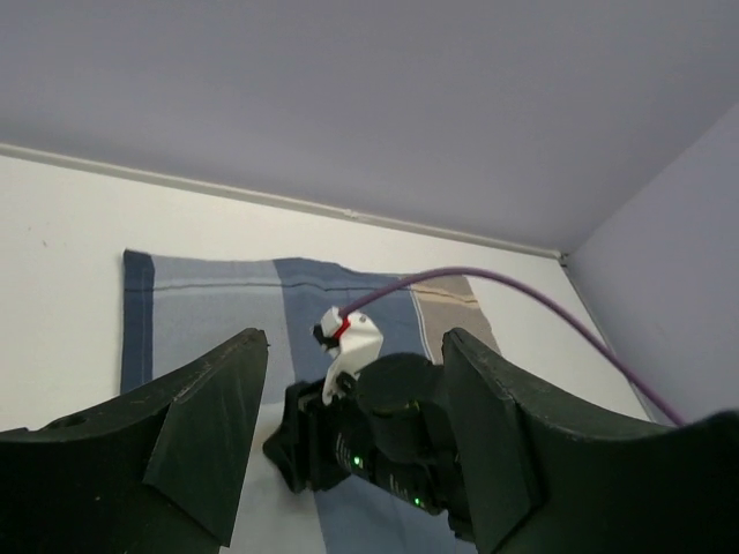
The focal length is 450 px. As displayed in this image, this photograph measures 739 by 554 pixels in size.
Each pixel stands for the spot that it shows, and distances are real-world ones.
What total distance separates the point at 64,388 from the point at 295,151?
1.423 feet

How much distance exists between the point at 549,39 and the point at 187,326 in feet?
1.98

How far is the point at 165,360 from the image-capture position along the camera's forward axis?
1.568ft

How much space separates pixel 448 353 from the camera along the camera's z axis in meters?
0.14

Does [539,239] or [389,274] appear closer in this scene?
[389,274]

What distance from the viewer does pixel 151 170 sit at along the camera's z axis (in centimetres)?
66.0

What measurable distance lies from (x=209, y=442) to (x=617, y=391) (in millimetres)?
845

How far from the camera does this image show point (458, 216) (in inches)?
34.41

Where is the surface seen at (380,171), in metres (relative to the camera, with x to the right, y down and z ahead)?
(0.013, -0.185, 0.747)

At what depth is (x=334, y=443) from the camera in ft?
1.26

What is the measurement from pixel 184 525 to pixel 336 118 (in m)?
0.64

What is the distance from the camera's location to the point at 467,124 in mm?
704

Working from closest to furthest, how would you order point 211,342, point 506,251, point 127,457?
point 127,457 < point 211,342 < point 506,251

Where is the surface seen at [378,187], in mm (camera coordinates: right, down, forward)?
(9, -164, 774)

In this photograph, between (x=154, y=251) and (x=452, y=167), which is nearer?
(x=154, y=251)

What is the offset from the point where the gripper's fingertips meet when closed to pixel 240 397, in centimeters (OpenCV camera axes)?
(-2.9, 1.4, -2.9)

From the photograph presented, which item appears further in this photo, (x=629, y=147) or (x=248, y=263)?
(x=629, y=147)

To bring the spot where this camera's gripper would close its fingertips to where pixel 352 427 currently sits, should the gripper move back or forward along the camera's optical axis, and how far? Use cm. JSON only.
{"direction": "forward", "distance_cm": 22.1}

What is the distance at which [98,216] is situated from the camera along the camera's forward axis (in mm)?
561

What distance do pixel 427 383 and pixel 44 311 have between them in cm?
40.9

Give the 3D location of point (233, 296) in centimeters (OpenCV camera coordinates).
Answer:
(-17.3, 1.6, 56.3)

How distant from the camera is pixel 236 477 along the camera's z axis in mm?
117

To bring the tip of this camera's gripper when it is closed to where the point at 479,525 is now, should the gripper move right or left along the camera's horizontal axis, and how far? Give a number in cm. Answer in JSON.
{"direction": "right", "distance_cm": 3.1}

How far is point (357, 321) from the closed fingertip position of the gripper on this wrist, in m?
0.25

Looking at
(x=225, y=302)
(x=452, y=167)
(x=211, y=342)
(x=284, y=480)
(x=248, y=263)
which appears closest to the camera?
(x=284, y=480)

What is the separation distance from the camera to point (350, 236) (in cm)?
74.5

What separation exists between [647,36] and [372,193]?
463 mm
